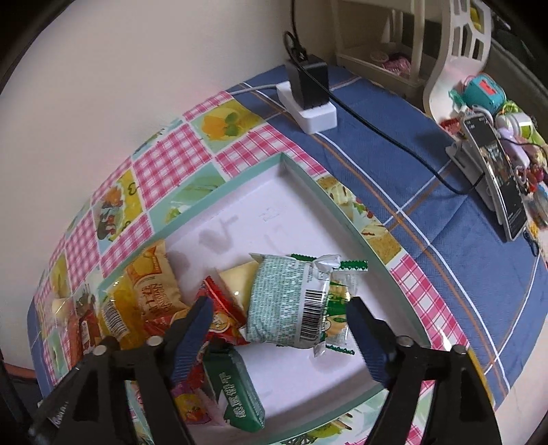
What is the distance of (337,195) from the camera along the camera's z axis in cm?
20.5

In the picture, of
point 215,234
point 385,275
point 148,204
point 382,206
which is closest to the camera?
point 385,275

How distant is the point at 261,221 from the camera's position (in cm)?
20.8

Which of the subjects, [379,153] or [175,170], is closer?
[379,153]

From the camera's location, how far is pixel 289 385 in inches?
5.85

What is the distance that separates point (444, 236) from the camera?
6.53 inches

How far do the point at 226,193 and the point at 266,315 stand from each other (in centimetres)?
13.2

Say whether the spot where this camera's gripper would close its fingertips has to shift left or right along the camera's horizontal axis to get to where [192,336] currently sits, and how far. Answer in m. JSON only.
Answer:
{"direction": "left", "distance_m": 0.039}

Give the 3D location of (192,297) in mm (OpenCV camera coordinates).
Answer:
(-85, 56, 193)

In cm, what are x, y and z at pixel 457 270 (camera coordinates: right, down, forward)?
(17.8, 3.0, 15.1)

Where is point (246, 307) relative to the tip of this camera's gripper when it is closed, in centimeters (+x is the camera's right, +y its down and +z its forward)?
(-2.3, 1.1, 1.5)

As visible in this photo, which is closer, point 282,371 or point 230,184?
point 282,371

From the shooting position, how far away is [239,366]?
14.0 cm

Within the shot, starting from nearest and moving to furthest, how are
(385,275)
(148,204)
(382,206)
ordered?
(385,275) → (382,206) → (148,204)

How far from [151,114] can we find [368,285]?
1.379ft

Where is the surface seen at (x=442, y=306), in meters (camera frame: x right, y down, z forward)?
(0.152, 0.061, 0.144)

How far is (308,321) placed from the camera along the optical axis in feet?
0.403

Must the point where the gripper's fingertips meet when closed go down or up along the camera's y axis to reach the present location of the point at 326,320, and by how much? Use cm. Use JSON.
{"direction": "down", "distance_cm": 2.2}

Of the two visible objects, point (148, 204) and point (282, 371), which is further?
point (148, 204)

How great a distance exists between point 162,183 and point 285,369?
28.0cm

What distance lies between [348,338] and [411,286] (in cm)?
7.3

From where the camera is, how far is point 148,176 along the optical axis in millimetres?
274

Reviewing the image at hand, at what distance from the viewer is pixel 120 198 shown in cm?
27.2

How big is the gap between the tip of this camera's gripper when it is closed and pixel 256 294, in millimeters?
18

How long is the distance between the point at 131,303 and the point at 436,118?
479 millimetres

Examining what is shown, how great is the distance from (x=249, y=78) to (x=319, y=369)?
0.485m

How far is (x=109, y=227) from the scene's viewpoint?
0.850 feet
